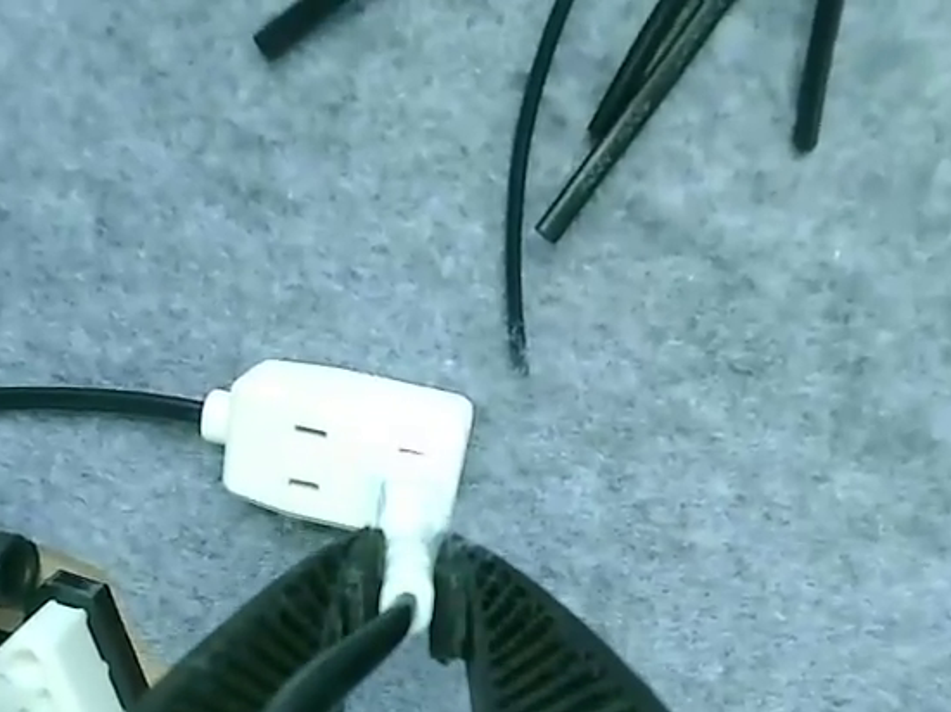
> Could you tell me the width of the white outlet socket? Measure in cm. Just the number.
3.3
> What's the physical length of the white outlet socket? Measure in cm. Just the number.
5.7
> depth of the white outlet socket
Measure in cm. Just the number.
16.1
